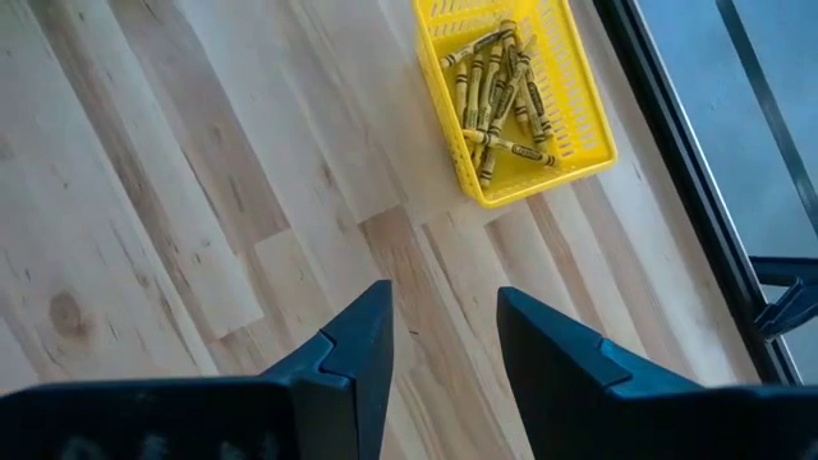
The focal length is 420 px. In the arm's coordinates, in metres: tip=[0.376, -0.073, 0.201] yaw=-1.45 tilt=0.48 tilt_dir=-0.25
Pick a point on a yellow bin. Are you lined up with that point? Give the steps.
Yellow bin: at (453, 19)
Where the gripper would land: (381, 277)
Gap right in the picture ≈ 0.050 m
Gap up in the picture ≈ 0.192 m
Picture right, in the arm's axes = (cos(yaw), sin(yaw)) = (cos(-1.45), sin(-1.45)) = (0.121, -0.993)
Picture up, in the arm's axes = (-sin(yaw), cos(yaw)) = (0.993, 0.121)
Move = gap right × picture right + gap up × picture up = 0.050 × (0.121, -0.993) + 0.192 × (0.993, 0.121) = (0.197, -0.026) m
New position = tip + move = (0.376, -0.073) + (0.197, -0.026) = (0.573, -0.099) m
Distance to move = √(0.197² + (-0.026)²) = 0.199 m
Lined up (within 0.02 m)? 0.199 ≥ 0.02, so no
